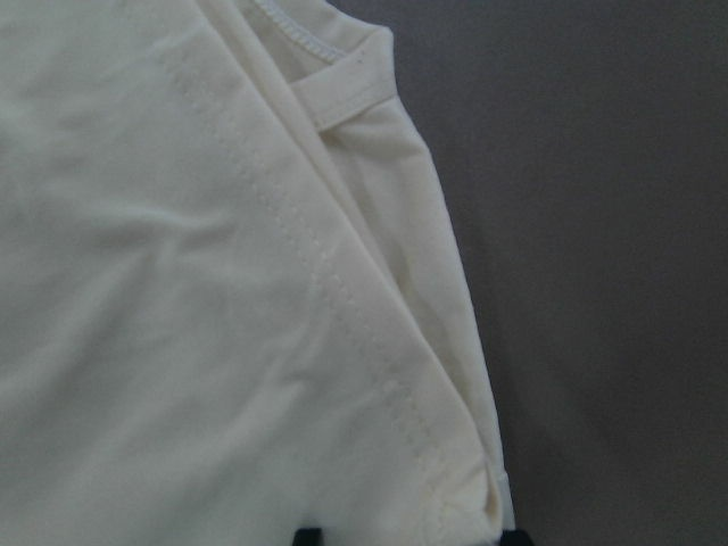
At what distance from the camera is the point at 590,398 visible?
15.7cm

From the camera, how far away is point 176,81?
0.515 ft

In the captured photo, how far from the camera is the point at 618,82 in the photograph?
0.543ft

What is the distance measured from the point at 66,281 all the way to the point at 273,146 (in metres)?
0.071

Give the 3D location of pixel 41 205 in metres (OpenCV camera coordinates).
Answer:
(-0.094, -0.019, 0.153)

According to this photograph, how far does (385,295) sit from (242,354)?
1.73 inches

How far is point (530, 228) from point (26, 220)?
0.489ft

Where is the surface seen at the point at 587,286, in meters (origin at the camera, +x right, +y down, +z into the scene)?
(0.067, 0.004, 0.160)

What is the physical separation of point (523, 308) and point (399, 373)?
4.3 centimetres

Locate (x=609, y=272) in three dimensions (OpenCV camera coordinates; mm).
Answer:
(74, 0, 160)

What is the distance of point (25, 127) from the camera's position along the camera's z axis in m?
0.154

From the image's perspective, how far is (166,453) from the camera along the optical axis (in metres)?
0.146

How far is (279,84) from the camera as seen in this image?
0.158 meters

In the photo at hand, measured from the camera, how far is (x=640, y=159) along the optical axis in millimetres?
163

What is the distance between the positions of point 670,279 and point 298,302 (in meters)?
0.113

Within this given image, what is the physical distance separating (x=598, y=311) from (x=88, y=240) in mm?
153

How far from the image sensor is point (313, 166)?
156 mm

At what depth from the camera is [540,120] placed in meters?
0.164
